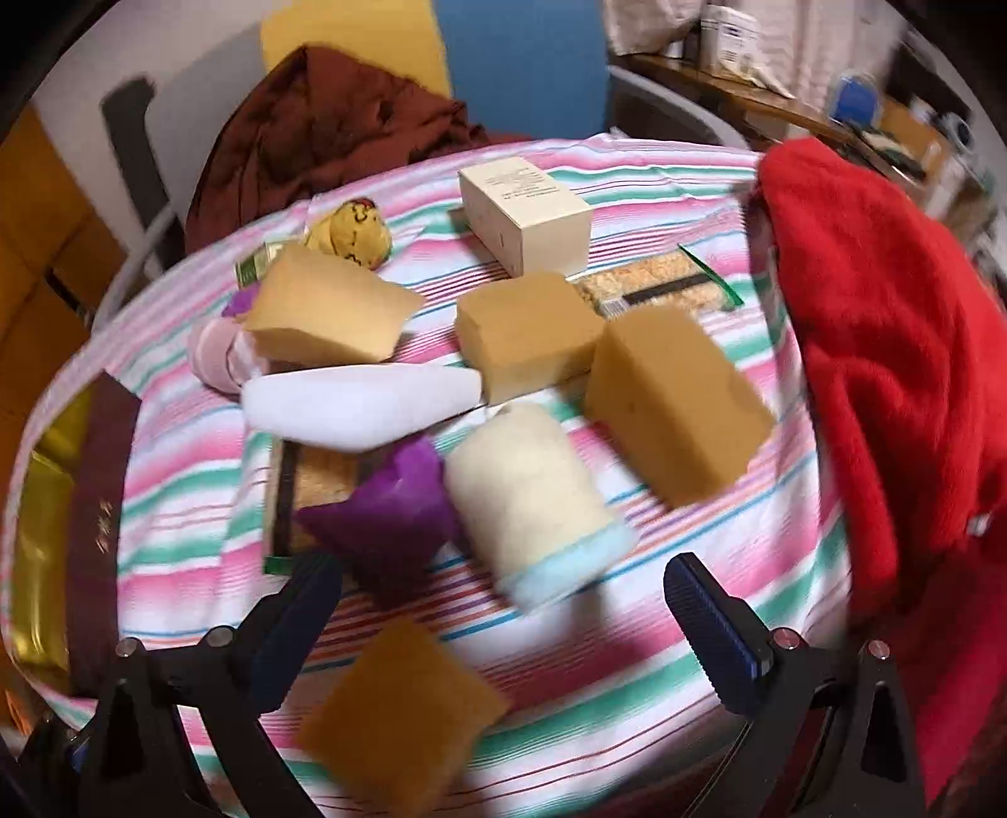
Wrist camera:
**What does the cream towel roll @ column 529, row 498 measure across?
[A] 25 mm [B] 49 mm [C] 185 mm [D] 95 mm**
[B] 49 mm

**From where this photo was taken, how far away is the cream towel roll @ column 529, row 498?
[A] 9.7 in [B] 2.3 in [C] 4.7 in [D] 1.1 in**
[C] 4.7 in

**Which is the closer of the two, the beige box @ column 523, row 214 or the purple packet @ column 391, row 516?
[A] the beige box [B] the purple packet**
[B] the purple packet

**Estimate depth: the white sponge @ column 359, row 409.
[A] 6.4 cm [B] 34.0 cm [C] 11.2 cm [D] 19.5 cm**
[C] 11.2 cm

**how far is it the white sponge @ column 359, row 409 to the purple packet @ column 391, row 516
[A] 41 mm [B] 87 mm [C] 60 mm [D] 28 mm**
[A] 41 mm

